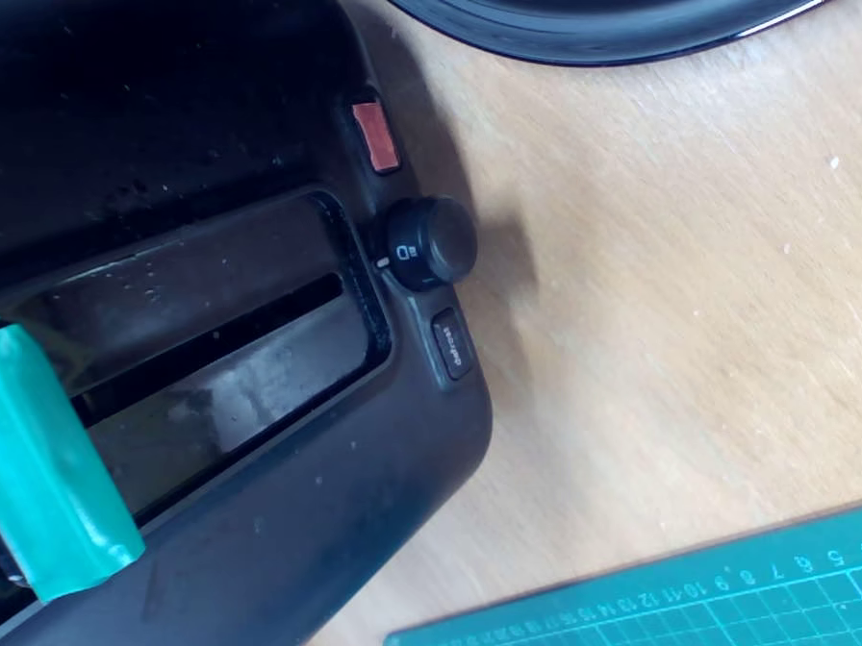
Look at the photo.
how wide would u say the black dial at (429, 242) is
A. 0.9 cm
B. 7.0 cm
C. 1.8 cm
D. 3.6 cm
D

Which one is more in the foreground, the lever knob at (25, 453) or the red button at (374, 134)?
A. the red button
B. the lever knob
B

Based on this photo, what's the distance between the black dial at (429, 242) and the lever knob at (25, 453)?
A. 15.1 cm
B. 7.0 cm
A

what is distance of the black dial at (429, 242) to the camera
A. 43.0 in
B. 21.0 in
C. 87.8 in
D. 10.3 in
D

